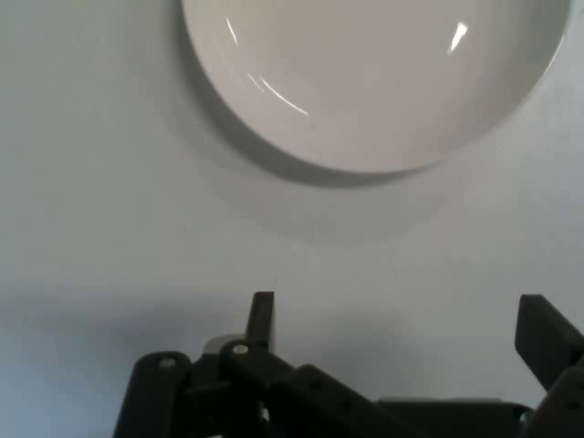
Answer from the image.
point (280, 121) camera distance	276 millimeters
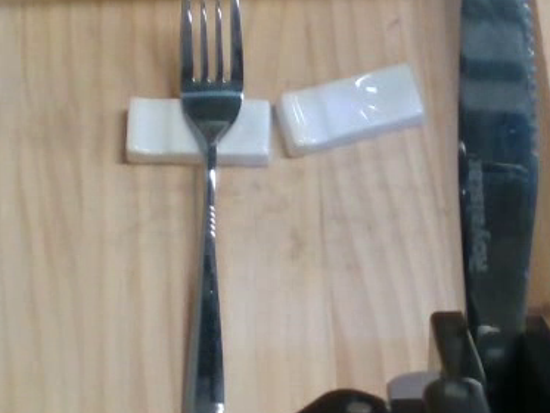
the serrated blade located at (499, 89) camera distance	167 millimeters
